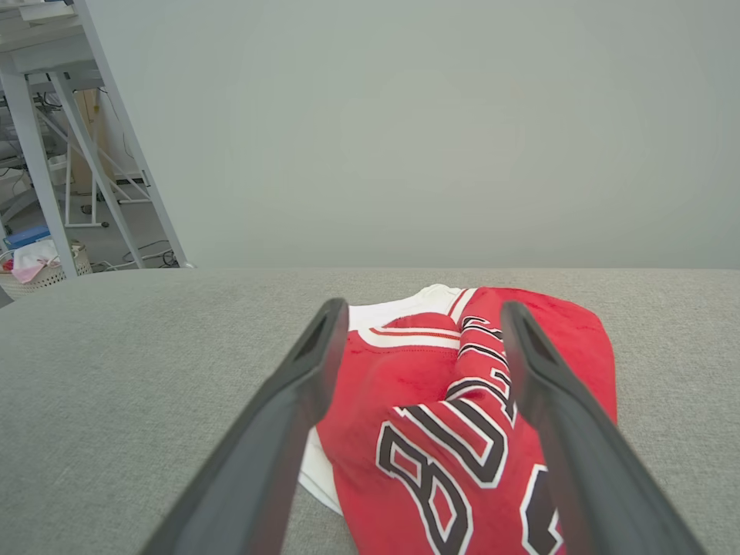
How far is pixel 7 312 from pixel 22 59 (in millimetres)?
802

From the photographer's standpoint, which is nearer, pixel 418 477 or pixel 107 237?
pixel 418 477

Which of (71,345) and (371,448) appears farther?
(71,345)

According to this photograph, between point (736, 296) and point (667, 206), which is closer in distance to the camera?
point (736, 296)

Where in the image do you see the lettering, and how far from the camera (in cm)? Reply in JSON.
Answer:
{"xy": [488, 465], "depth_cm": 15.6}

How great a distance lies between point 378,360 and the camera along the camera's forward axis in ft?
0.80

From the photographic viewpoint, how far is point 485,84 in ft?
1.78

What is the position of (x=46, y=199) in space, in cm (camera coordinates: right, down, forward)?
(-90.9, -22.1, 113.4)

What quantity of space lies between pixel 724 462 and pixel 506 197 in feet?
1.60

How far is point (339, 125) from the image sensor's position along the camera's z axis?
2.109 feet

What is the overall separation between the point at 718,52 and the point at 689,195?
19.8 centimetres

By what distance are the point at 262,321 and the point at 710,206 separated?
666 millimetres

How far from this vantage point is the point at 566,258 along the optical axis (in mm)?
633

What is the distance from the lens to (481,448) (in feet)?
0.53

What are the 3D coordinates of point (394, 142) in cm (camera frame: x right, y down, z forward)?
(4.1, -22.5, 62.8)

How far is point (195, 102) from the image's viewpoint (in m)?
0.70

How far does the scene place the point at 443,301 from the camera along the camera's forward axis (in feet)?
1.13

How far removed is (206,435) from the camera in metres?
0.28
